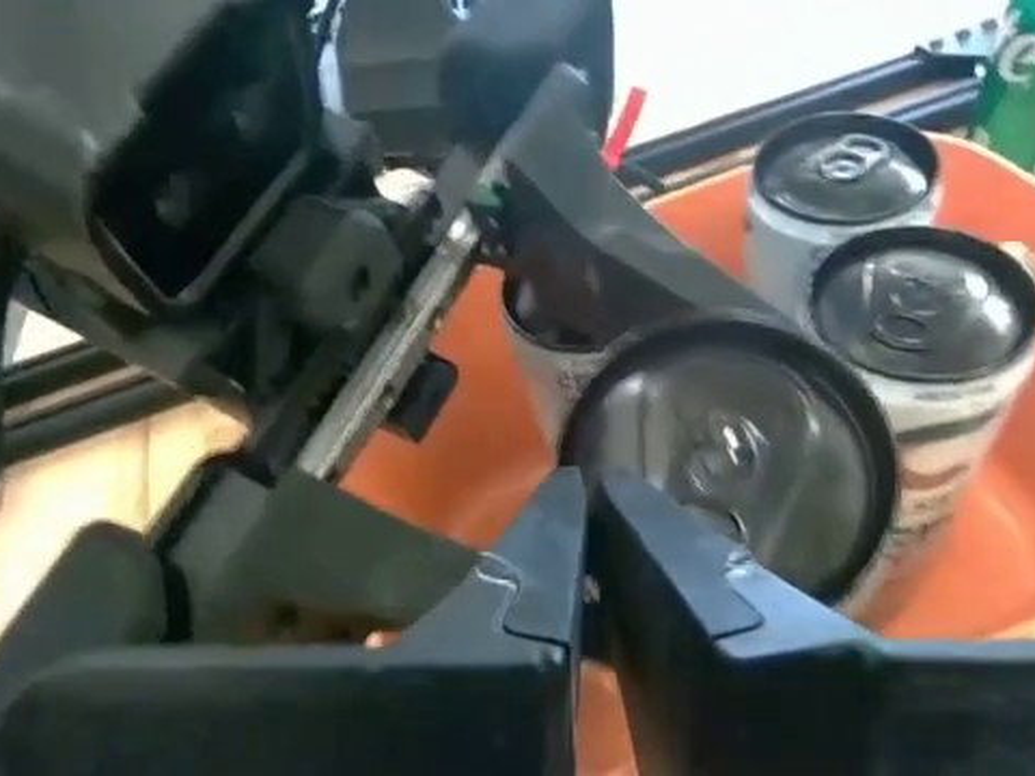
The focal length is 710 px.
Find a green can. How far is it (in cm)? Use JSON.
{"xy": [1020, 78], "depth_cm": 34.9}
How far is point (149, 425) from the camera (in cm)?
43.1
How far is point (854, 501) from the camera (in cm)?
12.1
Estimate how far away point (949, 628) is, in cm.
26.4
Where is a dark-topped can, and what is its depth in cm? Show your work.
Position in the image: (848, 169)
Edge pixels: (746, 261), (914, 130)
Span in the image = √((914 - 746)² + (261 - 130)²) = 213 px
Physical span ≈ 6.3 cm
Depth = focal length · physical span / span in the image = 710 · 6.3 / 213 = 21.0 cm
